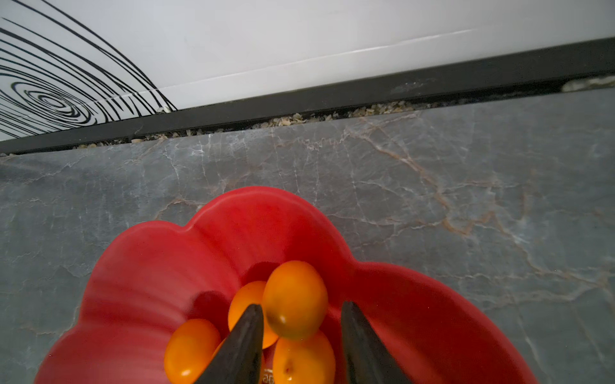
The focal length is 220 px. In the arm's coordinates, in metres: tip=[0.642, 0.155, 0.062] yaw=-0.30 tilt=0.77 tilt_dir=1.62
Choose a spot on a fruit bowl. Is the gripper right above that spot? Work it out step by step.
Fruit bowl: pixel (150, 266)
Going straight down, the gripper lands at: (299, 313)
Error right in the picture ≈ -0.092 m
Error up in the picture ≈ 0.017 m
Picture right, in the arm's axes = (cos(yaw), sin(yaw)) = (cos(-0.30), sin(-0.30)) = (0.955, -0.296)
Picture up, in the arm's axes = (-sin(yaw), cos(yaw)) = (0.296, 0.955)
Move = error right × picture right + error up × picture up = -0.092 × (0.955, -0.296) + 0.017 × (0.296, 0.955) = (-0.083, 0.043) m
Goal = tip + move = (0.642, 0.155) + (-0.083, 0.043) = (0.559, 0.198) m
Distance to move = √((-0.083)² + 0.043²) = 0.093 m
Lined up (within 0.02 m)? 0.093 ≥ 0.02, so no
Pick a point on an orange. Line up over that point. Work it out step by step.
Orange: pixel (295, 299)
Going straight down, the gripper lands at: (299, 313)
Error right in the picture ≈ -0.002 m
Error up in the picture ≈ 0.006 m
Picture right, in the arm's axes = (cos(yaw), sin(yaw)) = (cos(-0.30), sin(-0.30)) = (0.955, -0.296)
Picture up, in the arm's axes = (-sin(yaw), cos(yaw)) = (0.296, 0.955)
Move = error right × picture right + error up × picture up = -0.002 × (0.955, -0.296) + 0.006 × (0.296, 0.955) = (0.000, 0.006) m
Goal = tip + move = (0.642, 0.155) + (0.000, 0.006) = (0.642, 0.161) m
Distance to move = √(0.000² + 0.006²) = 0.006 m
Lined up already (within 0.02 m)? 0.006 < 0.02, so yes
